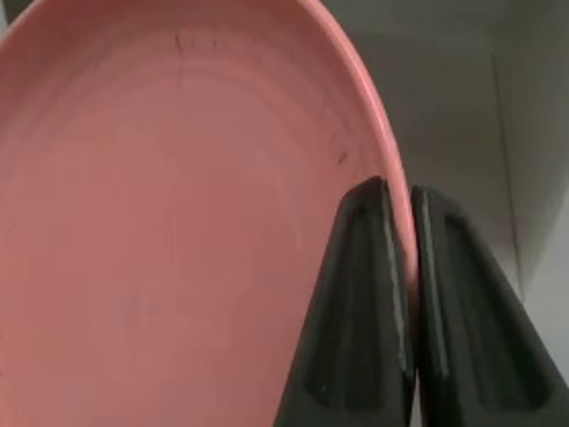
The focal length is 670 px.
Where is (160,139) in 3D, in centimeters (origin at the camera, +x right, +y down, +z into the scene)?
(-3.3, -2.0, 18.4)

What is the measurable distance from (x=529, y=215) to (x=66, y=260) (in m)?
0.422

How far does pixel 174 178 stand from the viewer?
0.591ft

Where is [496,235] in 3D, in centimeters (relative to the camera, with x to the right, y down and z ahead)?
(18.4, 1.9, 56.2)

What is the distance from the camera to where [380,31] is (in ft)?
2.870

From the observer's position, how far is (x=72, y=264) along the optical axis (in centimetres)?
20.1

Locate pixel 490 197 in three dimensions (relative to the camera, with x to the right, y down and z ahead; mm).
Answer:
(194, -15, 611)

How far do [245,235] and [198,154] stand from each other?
0.026 meters

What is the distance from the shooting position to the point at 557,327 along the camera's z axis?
16.96 inches

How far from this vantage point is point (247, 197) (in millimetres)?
165

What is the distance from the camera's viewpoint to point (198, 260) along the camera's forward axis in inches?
6.86

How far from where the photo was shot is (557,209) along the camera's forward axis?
0.459 metres

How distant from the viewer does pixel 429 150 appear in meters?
0.677

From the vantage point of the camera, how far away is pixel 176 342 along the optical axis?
6.95 inches

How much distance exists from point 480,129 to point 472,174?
0.088 meters
